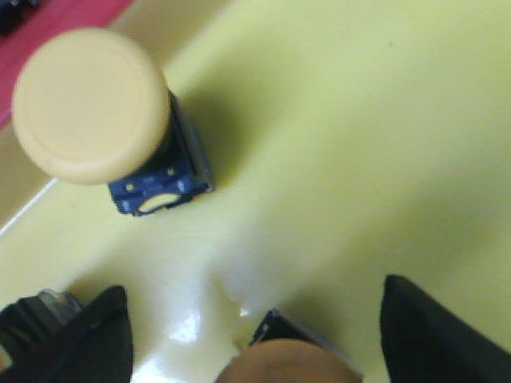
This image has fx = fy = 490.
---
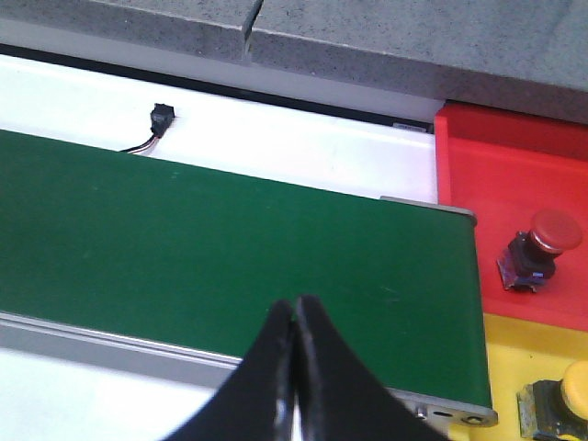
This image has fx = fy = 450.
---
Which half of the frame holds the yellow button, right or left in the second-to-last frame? left
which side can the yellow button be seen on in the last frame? right
